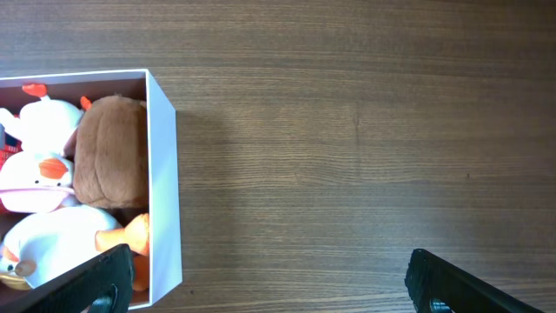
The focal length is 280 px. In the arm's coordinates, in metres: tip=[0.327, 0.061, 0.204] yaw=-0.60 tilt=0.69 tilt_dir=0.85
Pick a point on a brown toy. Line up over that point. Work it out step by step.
Brown toy: at (110, 176)
Spot straight below the gripper: (256, 239)
Gap right in the image ≈ -0.124 m
Gap up in the image ≈ 0.051 m
Image right, in the arm's axes = (cos(yaw), sin(yaw)) = (cos(-0.60), sin(-0.60)) = (0.825, -0.565)
Image up, in the arm's axes = (-sin(yaw), cos(yaw)) = (0.565, 0.825)
Move = gap right × image right + gap up × image up = -0.124 × (0.825, -0.565) + 0.051 × (0.565, 0.825) = (-0.073, 0.112) m
Goal = tip + move = (0.327, 0.061) + (-0.073, 0.112) = (0.254, 0.173) m
Length of the move = √((-0.073)² + 0.112²) = 0.134 m
Lined up already (within 0.02 m)? 0.134 ≥ 0.02, so no
